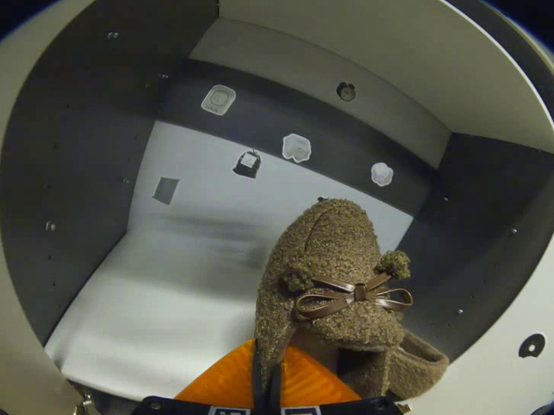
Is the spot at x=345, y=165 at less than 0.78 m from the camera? Yes.
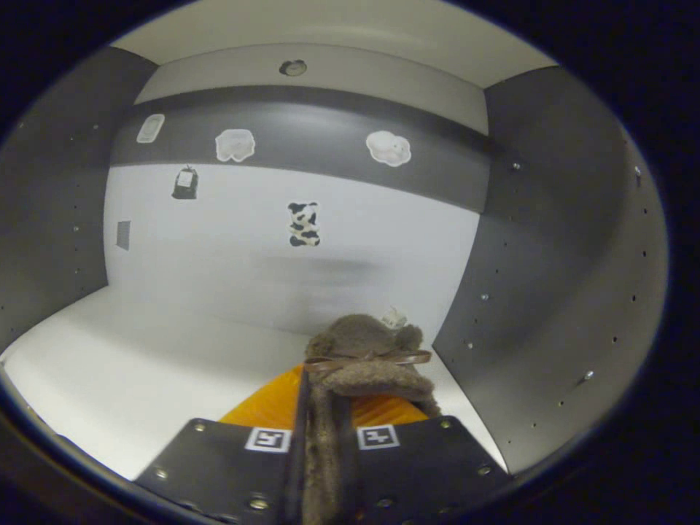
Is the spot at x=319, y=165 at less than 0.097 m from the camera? No.
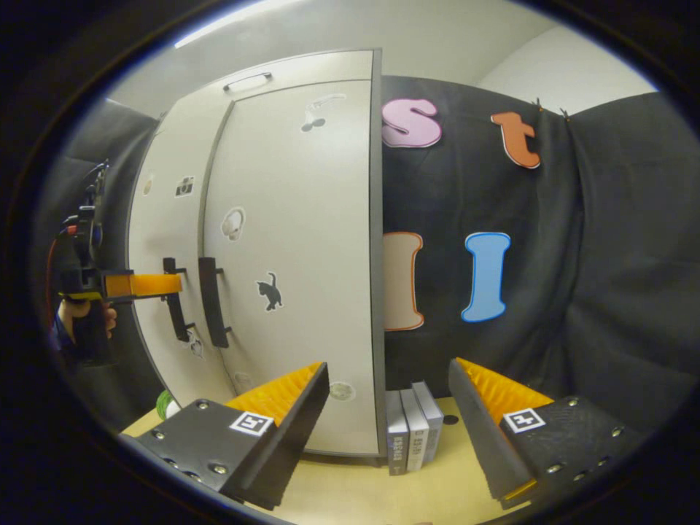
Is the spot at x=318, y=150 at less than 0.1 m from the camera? No.
